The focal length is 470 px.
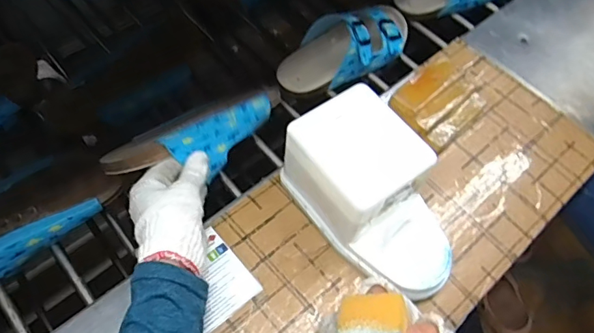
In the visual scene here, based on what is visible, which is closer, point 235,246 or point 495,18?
point 235,246

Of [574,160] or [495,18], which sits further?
[495,18]

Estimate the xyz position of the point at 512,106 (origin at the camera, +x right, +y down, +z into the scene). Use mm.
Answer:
(266, -75, 586)

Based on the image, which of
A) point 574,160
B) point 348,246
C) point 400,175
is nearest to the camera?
point 400,175

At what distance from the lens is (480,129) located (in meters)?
0.56

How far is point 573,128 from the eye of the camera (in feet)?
1.89

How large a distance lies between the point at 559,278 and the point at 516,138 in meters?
0.91

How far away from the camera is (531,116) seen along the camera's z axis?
58.0 cm

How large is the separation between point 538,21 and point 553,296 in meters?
0.89

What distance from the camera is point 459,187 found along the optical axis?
0.53 meters

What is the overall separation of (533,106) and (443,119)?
0.13 m

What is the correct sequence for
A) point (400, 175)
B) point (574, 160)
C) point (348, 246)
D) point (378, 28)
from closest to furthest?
point (400, 175) < point (348, 246) < point (574, 160) < point (378, 28)

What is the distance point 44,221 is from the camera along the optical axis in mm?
493

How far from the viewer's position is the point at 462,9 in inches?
28.97

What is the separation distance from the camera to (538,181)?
1.745ft

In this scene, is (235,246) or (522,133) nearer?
(235,246)

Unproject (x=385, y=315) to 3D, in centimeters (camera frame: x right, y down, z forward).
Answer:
(6.3, 10.5, 33.3)

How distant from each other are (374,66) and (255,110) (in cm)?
19.8

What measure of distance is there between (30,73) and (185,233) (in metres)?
0.33

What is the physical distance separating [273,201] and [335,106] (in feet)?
0.41

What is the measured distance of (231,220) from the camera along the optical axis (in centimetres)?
48.9

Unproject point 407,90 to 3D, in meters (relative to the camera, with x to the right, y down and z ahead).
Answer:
(0.124, -0.085, 0.533)

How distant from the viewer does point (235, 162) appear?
0.92 m
